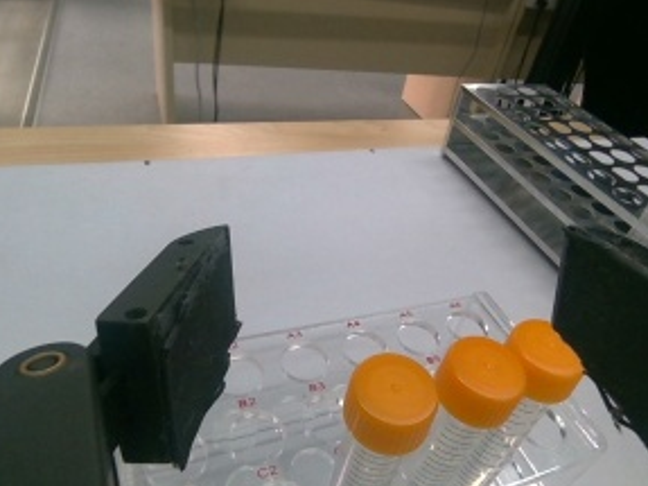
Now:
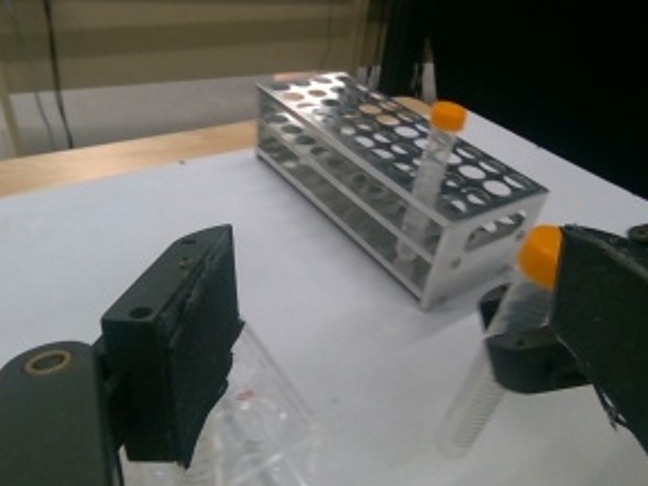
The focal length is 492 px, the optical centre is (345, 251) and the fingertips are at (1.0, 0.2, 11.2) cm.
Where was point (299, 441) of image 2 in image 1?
[582, 463]
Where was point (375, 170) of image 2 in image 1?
[597, 190]
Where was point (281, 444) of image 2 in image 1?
[559, 463]
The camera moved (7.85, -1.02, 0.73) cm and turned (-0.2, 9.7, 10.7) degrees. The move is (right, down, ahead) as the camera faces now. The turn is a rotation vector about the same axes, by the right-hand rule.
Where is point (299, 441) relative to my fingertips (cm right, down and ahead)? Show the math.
Match in image 1: (582, 463)
Lens distortion: small
Without the rotation = (582, 463) rotated by (0.2, -9.7, -10.7) degrees = (518, 410)
Disparity in x = 518 − 299 = 219 px
Pixels from centre = 518 − 345 = 173 px
Depth = (focal length × move right − pixels from centre × move ahead) / disparity = (492 × 7.85 − 173 × 0.73) / 219 = (3862.2 − 126.29) / 219 = 3735.91 / 219 = 17.1 cm
Right of the camera = (x − centre x) × depth / focal length = (299 − 345) × 17.1 / 492 = -1.6 cm
Down from the camera = (y − centre y) × depth / focal length = (441 − 251) × 17.1 / 492 = 6.6 cm
Offset = (right, down, depth) − fingertips = (-1.6, 6.6, 17.1) − (1.0, 0.2, 11.2) = (-2.6, 6.4, 5.9) cm
Would closing now pinch that exact spot? no
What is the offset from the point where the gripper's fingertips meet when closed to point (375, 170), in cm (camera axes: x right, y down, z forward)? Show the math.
Match in image 1: (597, 190)
Lens distortion: small
Without the rotation = (597, 190) rotated by (0.2, -9.7, -10.7) degrees = (486, 157)
Disparity in x = 486 − 375 = 111 px
Pixels from centre = 486 − 345 = 141 px
Depth = (focal length × move right − pixels from centre × move ahead) / disparity = (492 × 7.85 − 141 × 0.73) / 111 = (3862.2 − 102.93) / 111 = 3759.27 / 111 = 33.9 cm
Right of the camera = (x − centre x) × depth / focal length = (375 − 345) × 33.9 / 492 = 2.1 cm
Down from the camera = (y − centre y) × depth / focal length = (170 − 251) × 33.9 / 492 = -5.6 cm
Offset = (right, down, depth) − fingertips = (2.1, -5.6, 33.9) − (1.0, 0.2, 11.2) = (1.1, -5.8, 22.7) cm
Would closing now pinch that exact spot? no
